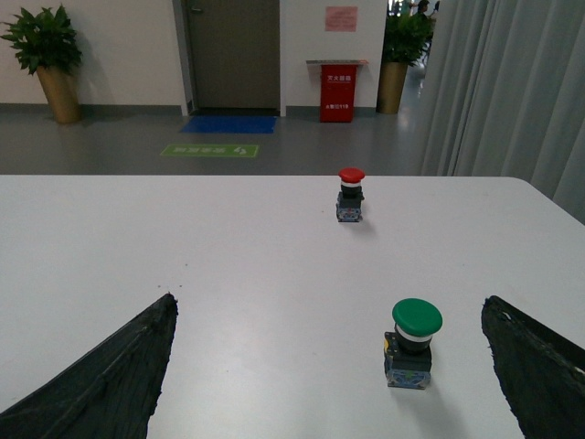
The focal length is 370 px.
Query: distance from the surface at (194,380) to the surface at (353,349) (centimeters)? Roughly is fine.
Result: 15 centimeters
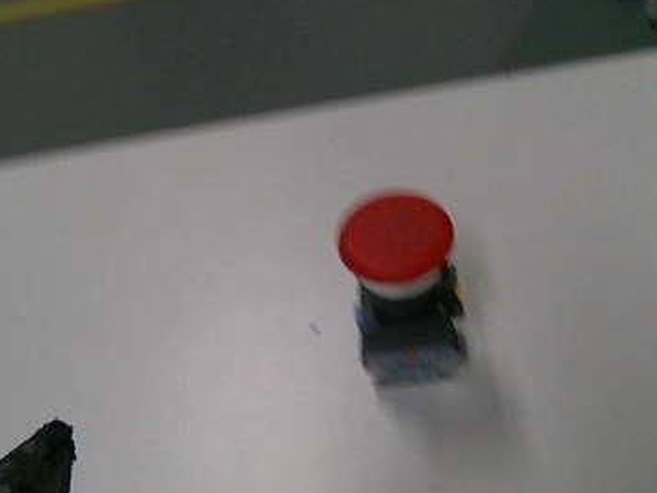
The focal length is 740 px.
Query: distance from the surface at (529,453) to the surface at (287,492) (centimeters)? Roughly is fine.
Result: 11 centimeters
